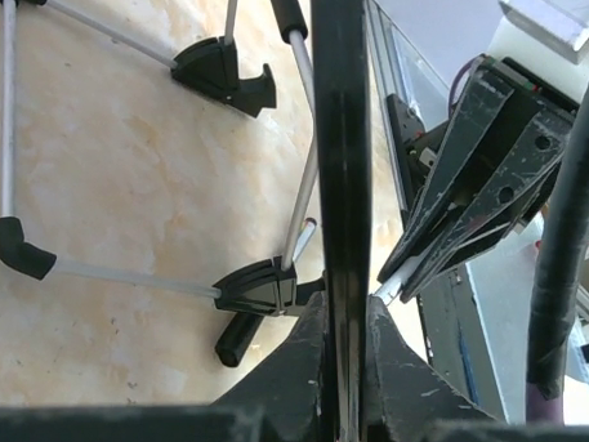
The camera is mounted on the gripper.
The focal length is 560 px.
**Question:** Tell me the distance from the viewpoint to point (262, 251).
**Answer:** 341 mm.

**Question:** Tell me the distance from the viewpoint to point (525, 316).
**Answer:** 703 mm.

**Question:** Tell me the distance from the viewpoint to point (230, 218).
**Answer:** 333 mm.

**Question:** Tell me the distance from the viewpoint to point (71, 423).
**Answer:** 37 mm.

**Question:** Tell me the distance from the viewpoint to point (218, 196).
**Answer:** 333 mm.

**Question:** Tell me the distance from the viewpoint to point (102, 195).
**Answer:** 268 mm.

